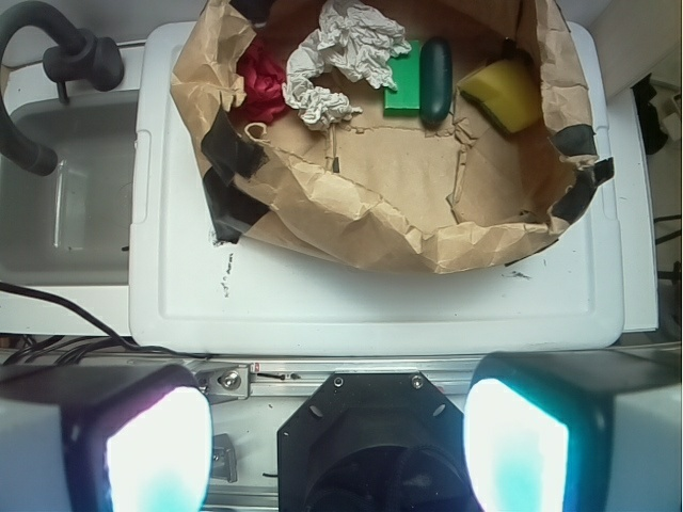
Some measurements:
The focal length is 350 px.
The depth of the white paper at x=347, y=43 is 27.1 centimetres.
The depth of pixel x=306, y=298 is 28.8 centimetres.
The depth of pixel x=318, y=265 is 28.9 centimetres.
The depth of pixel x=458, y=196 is 29.3 centimetres.
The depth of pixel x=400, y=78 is 28.8 centimetres.
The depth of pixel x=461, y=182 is 29.4 centimetres.
